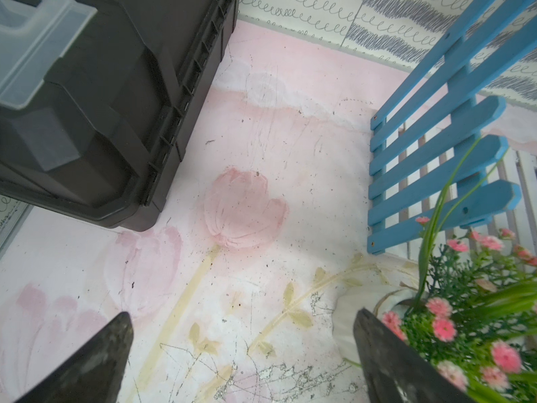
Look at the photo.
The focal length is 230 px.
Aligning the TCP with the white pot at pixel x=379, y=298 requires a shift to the right.
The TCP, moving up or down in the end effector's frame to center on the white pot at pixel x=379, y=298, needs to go 91 millimetres down.
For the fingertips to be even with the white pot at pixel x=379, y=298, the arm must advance 88 millimetres.
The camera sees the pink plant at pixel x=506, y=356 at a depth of 97 millimetres.
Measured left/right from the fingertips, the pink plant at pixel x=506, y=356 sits 113 millimetres to the right.
